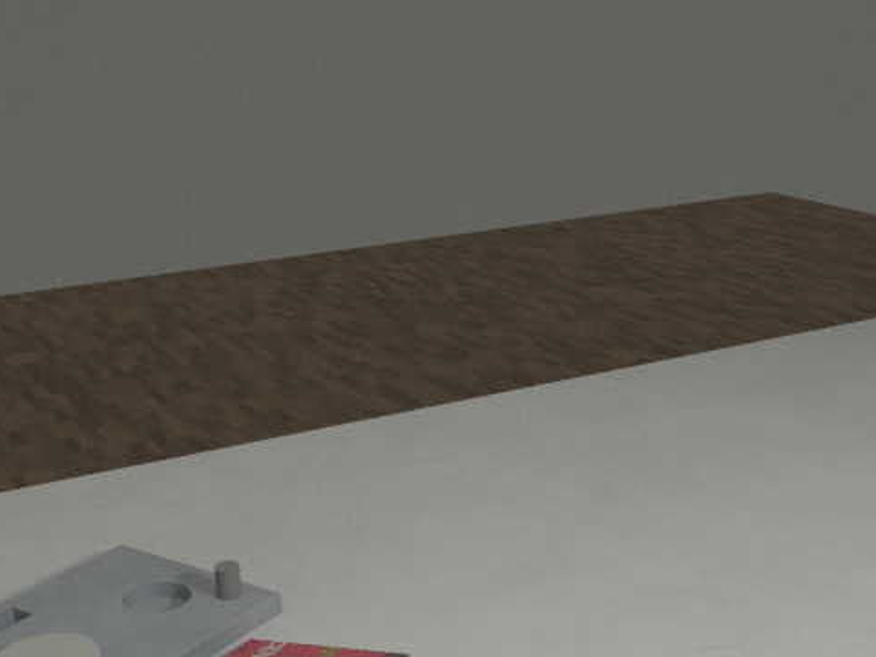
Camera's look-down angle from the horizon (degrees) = 16
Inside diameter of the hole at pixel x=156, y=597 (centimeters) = 3
